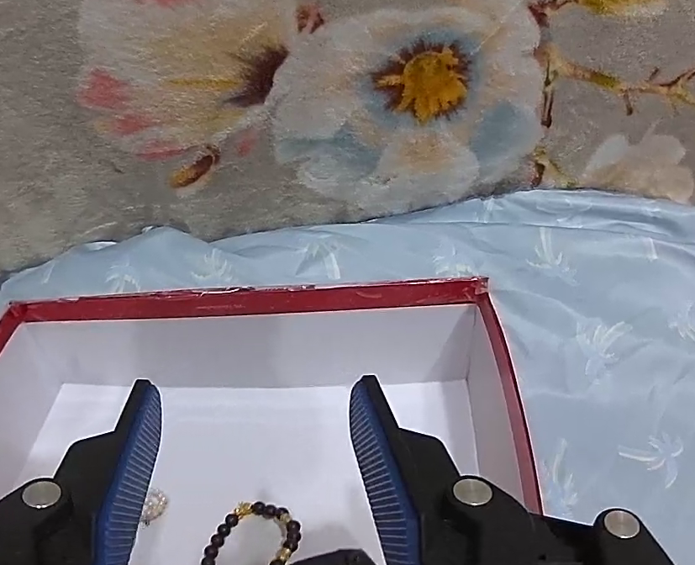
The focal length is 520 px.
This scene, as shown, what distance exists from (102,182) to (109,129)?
0.204 ft

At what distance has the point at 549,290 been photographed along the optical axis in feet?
1.212

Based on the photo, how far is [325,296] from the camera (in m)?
0.310

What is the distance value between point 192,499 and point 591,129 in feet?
1.352

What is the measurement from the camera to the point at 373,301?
12.26 inches

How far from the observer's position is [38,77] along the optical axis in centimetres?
32.2

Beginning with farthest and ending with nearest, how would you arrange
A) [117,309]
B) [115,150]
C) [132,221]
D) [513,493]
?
[132,221], [115,150], [117,309], [513,493]

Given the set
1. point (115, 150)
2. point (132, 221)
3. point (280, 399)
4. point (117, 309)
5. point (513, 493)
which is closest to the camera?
point (513, 493)

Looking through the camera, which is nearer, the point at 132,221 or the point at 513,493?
the point at 513,493

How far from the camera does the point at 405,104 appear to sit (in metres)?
0.371

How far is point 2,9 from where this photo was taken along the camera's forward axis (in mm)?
273

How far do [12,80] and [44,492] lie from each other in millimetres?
378

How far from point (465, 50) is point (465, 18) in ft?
0.079

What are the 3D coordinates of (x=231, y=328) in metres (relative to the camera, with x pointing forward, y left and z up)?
(0.326, 0.073, -0.029)

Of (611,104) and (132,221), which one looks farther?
(132,221)

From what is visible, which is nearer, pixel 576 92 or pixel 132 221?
pixel 576 92

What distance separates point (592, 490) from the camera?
11.20 inches

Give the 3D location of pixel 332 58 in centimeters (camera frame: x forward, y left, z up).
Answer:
(34.2, 0.7, 15.6)

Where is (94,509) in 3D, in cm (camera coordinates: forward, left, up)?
(7.1, 3.9, -3.7)

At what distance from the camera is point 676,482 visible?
27.5 cm

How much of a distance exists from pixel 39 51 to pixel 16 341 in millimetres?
218

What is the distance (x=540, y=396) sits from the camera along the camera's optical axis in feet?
1.117

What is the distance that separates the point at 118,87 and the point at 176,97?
4.5cm
